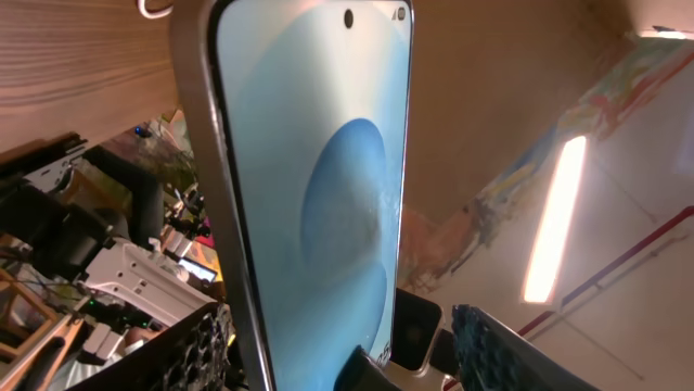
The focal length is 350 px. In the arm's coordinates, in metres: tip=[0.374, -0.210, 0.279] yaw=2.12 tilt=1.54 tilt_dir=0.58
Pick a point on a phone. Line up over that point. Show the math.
Phone: pixel (293, 65)
Spot straight below the gripper: (303, 297)
Offset right in the image: about 0.044 m (as if seen from straight overhead; perspective puts the point's pixel left of the landing spot)
Offset up in the image: about -0.006 m (as if seen from straight overhead; perspective puts the point's pixel above the landing spot)
Image right, in the arm's axes = (cos(yaw), sin(yaw)) = (cos(2.12), sin(2.12)) = (-0.522, 0.853)
Image up, in the arm's axes = (-sin(yaw), cos(yaw)) = (-0.853, -0.522)
Move = offset right * image right + offset up * image up = 0.044 * (-0.522, 0.853) + (-0.006) * (-0.853, -0.522) = (-0.018, 0.041) m
Goal = tip + move = (0.374, -0.210) + (-0.018, 0.041) = (0.356, -0.169) m
Length of the move = sqrt((-0.018)^2 + 0.041^2) = 0.045 m
Already lined up (within 0.02 m)? 0.045 >= 0.02, so no
